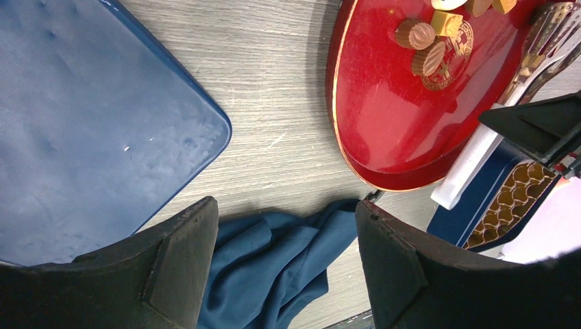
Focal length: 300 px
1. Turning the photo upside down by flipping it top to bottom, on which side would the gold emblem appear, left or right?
right
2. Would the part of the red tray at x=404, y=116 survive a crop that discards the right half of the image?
no
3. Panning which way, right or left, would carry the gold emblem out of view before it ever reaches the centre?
left
